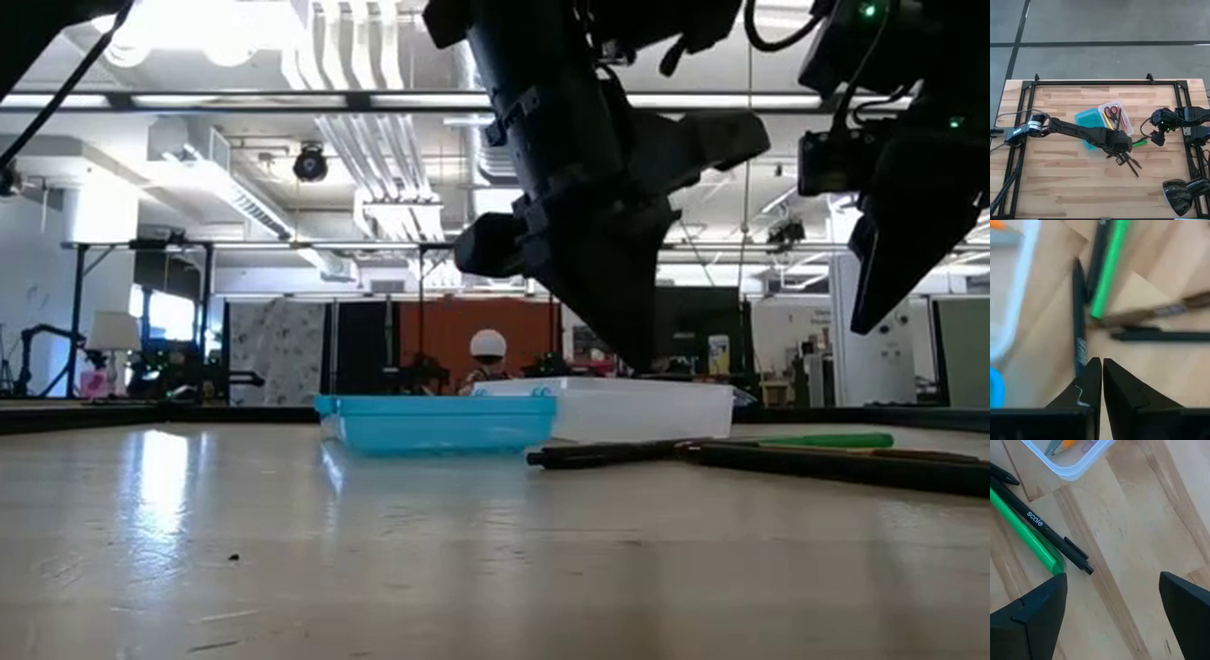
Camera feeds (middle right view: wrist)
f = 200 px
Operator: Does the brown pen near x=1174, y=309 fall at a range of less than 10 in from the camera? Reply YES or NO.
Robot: YES
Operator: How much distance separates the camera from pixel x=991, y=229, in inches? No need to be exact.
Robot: 6
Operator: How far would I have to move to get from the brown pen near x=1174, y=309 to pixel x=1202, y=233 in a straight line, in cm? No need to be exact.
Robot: 7
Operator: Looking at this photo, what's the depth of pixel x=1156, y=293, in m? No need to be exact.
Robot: 0.17
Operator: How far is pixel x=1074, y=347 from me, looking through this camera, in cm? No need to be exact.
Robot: 16
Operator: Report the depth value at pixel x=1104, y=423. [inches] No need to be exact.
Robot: 6
